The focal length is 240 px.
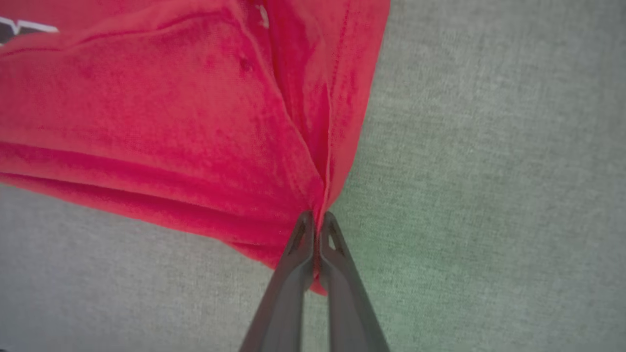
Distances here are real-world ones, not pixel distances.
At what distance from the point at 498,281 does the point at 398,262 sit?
0.047m

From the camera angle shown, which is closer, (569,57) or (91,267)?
(569,57)

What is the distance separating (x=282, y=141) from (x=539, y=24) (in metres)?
0.122

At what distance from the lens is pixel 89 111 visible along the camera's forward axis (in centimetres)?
11.2

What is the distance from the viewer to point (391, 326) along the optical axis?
11.7cm

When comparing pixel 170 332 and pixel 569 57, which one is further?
pixel 170 332

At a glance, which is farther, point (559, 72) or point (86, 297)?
point (86, 297)

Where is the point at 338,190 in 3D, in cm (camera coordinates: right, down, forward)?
(1.1, 0.6, 10.6)

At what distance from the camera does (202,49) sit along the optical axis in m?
0.105

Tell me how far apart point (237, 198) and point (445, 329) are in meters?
0.118

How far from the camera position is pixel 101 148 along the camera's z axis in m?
0.114

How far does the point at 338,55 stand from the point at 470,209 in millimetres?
89

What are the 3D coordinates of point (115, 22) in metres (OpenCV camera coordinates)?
(-0.090, -0.070, 0.105)

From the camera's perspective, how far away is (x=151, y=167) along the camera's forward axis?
0.372ft

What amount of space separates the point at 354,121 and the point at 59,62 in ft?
0.469

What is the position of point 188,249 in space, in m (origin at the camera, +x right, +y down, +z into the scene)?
(-0.062, 0.037, 0.120)

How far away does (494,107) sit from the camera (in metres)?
0.102

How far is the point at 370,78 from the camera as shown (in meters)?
0.101

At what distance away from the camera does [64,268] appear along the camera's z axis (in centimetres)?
13.3

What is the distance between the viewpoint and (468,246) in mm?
110

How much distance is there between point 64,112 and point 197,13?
0.082 meters
